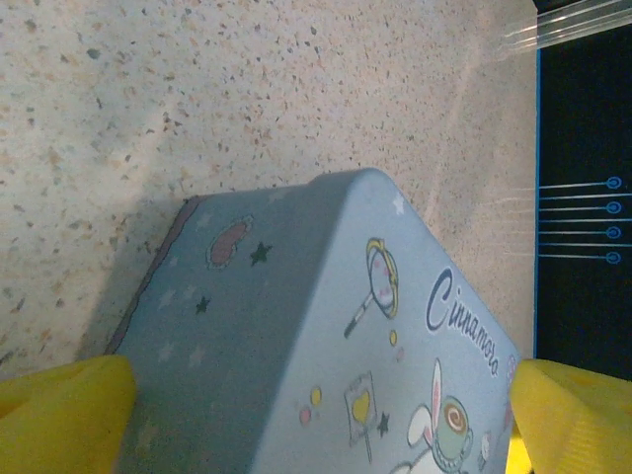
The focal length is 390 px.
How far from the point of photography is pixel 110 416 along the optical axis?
8.5 centimetres

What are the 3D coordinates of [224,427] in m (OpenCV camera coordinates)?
(-0.017, 0.035, 0.071)

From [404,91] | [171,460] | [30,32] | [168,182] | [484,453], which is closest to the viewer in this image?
[171,460]

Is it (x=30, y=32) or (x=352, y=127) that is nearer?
(x=30, y=32)

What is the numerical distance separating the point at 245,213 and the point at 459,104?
0.292 m

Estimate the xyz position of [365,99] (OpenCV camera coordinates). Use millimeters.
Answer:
(29, -80, 224)

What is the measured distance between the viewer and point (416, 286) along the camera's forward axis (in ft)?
0.354

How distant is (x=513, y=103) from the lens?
471 mm

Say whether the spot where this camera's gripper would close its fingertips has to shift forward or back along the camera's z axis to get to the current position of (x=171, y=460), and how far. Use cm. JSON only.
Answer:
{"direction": "back", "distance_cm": 1.7}

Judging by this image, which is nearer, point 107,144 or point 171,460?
point 171,460

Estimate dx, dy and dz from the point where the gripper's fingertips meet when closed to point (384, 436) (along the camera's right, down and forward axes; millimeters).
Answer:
(16, 17, 4)

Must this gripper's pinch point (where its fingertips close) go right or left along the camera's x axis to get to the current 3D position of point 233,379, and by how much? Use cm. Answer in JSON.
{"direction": "left", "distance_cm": 1.8}

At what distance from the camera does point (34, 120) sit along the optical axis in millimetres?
103

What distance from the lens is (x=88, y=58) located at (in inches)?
4.47

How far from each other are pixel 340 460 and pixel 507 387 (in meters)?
0.132

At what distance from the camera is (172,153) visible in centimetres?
13.4

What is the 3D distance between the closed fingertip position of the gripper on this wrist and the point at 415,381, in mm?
33

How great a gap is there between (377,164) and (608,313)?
532 millimetres

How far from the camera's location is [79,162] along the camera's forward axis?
11.2 centimetres

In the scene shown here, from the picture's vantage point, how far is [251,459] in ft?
0.213

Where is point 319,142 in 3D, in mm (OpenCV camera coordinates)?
(2, -47, 194)

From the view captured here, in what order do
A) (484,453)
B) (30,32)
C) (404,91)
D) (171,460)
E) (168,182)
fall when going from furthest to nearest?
(404,91) → (484,453) → (168,182) → (30,32) → (171,460)

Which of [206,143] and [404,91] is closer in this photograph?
[206,143]

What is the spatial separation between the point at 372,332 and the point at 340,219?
3.0cm

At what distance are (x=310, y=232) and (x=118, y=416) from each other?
0.203ft

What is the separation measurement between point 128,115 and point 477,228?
333mm

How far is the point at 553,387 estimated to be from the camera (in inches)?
3.05
